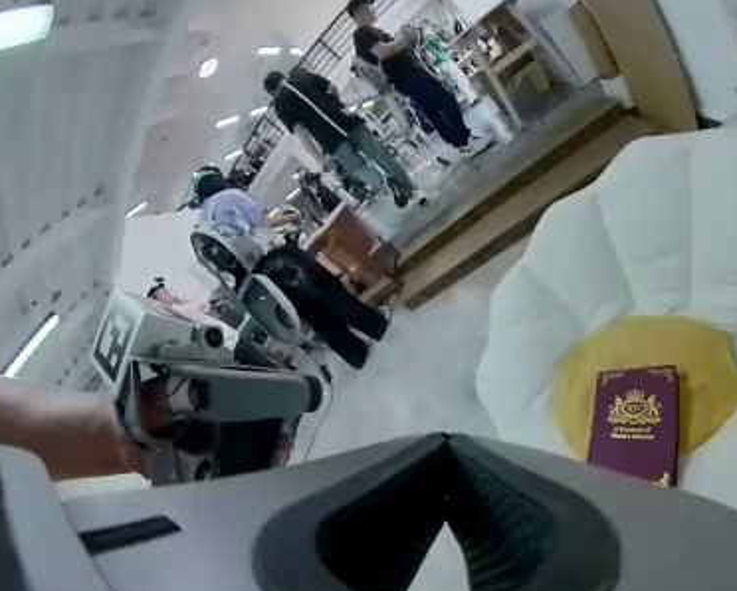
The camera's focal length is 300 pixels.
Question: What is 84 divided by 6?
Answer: 14

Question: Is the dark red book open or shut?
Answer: Shut

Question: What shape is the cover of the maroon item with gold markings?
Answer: Rectangular

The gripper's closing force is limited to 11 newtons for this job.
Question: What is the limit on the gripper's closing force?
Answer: 11 newtons

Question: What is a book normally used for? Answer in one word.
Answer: Reading

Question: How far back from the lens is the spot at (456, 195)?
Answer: Approx. 6.7 ft.

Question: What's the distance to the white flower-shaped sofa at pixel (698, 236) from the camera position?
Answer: Approx. 1.1 ft.

